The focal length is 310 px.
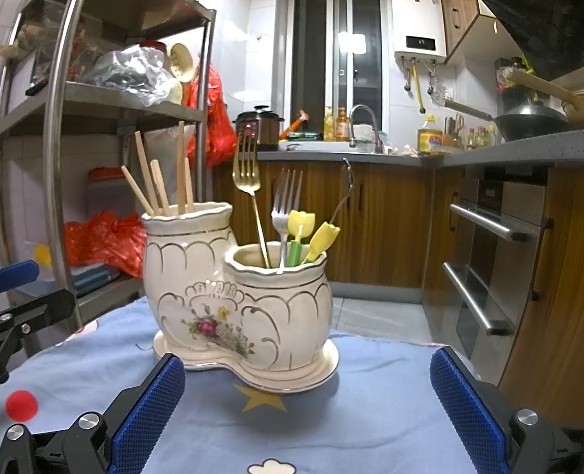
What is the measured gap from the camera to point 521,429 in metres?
0.047

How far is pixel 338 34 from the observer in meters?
1.944

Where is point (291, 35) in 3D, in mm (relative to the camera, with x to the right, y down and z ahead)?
(-26, -1575, 2025)

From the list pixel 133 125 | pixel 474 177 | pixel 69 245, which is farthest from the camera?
pixel 133 125

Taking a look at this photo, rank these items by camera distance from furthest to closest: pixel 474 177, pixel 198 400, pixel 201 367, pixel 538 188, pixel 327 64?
pixel 327 64
pixel 474 177
pixel 538 188
pixel 201 367
pixel 198 400

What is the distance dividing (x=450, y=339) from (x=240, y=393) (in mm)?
924

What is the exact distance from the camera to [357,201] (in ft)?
4.974

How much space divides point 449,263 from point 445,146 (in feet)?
3.252

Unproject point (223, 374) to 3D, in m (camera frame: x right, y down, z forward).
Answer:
(-0.065, 0.125, 0.257)

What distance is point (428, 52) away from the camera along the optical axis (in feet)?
5.134

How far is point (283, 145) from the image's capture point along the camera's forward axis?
199.4cm

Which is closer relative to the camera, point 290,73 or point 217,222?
point 217,222

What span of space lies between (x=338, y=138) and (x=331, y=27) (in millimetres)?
947

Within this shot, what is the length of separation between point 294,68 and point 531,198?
207.6cm

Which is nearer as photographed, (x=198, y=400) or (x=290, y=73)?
(x=198, y=400)

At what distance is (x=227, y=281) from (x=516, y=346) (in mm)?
553

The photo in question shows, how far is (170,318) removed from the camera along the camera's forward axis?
0.773ft

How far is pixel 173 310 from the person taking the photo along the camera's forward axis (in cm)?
23.2

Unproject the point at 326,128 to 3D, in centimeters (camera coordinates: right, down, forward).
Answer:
(23.0, -74.9, 202.5)

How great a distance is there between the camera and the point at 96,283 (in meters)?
0.562

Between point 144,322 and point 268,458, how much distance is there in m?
0.238

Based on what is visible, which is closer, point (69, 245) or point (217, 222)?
point (217, 222)

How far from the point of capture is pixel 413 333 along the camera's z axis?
1.268 metres
